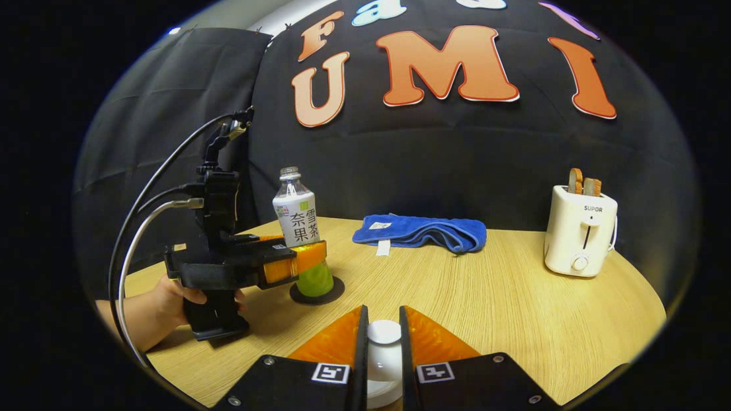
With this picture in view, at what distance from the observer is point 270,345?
0.576 ft

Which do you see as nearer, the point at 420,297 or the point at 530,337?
the point at 530,337

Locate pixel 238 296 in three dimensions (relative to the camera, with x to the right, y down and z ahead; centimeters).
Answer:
(-15.4, 11.9, 19.6)

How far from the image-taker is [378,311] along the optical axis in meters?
0.243

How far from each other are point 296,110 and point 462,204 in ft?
2.247

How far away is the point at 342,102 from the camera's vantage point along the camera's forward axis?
58.0 centimetres

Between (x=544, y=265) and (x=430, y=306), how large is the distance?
0.786 feet

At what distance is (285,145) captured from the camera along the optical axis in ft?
2.482

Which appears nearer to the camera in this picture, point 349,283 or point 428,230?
point 349,283

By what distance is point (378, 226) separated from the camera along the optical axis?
54.6 cm

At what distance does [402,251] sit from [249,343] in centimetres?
35.0

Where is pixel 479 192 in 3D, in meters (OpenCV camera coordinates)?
(0.276, -0.039, 0.457)

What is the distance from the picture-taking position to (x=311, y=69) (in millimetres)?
625

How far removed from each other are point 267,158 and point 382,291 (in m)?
0.801

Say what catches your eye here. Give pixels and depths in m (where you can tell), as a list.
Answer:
- pale wood-grain table (517, 310): 0.184 m
- smooth cream plastic toaster (579, 238)
- soft blue cloth (422, 231): 0.442 m

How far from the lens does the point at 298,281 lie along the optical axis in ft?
0.936

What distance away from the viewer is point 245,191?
0.909 m

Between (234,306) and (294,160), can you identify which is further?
(294,160)
